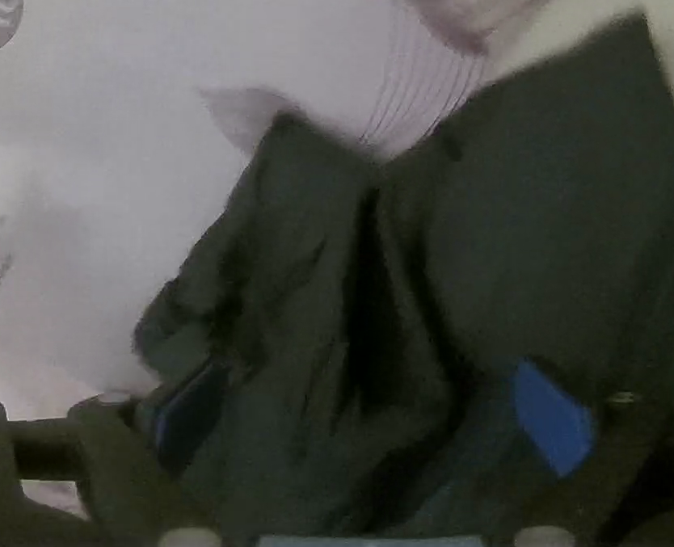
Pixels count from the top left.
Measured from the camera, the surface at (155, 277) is forty-five centimetres away.
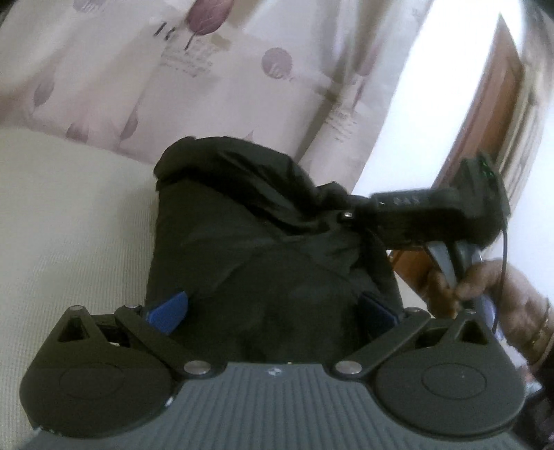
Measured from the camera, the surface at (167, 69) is thirty-eight centimetres away.
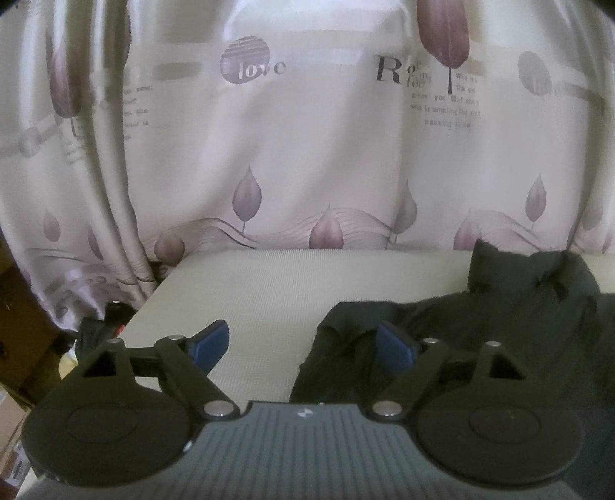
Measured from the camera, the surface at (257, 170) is forty-two centimetres away.
